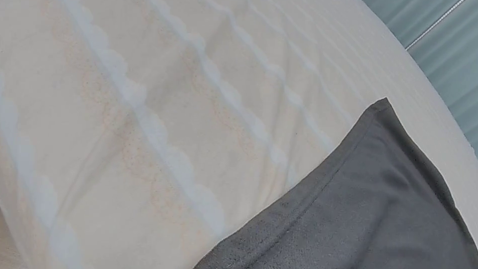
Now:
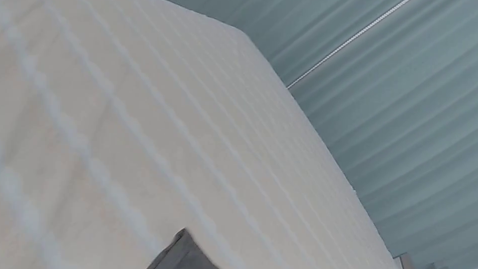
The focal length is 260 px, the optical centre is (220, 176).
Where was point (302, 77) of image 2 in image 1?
[417, 41]
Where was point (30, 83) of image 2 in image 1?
[277, 6]
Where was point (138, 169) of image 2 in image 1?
[344, 64]
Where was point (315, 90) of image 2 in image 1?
[429, 53]
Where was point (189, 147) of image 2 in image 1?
[362, 63]
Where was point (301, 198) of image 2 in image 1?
[433, 126]
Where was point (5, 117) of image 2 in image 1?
[277, 18]
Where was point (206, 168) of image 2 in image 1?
[375, 78]
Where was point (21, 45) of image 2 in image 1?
out of view
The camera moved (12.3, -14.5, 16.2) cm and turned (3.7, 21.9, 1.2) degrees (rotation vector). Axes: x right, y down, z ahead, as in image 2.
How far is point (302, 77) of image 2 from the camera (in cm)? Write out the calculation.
Same point in image 1: (417, 41)
Lens distortion: too large to triangulate
Depth ≈ 133.2 cm
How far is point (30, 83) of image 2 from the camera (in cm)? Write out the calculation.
Same point in image 1: (277, 6)
Lens distortion: too large to triangulate
Depth ≈ 20.4 cm
